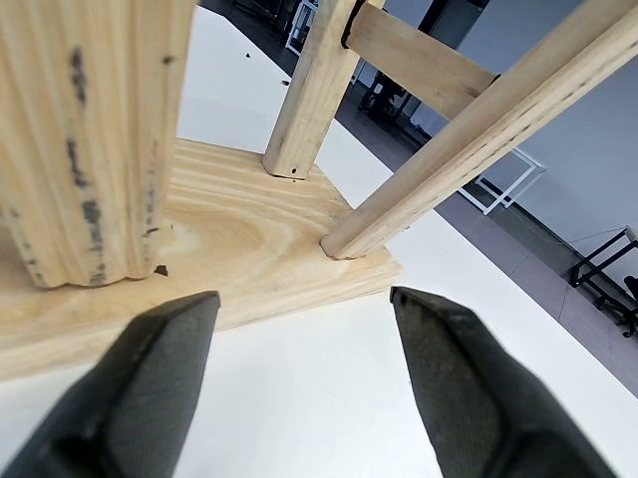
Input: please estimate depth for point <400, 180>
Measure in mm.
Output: About 165 mm.
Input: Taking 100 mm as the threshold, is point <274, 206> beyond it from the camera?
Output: Yes.
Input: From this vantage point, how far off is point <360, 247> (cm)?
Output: About 20.2 cm.
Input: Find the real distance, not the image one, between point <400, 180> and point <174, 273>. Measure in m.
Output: About 0.126 m.
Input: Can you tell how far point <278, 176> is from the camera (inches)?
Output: About 10.2 in.
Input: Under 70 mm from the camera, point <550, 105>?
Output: No.
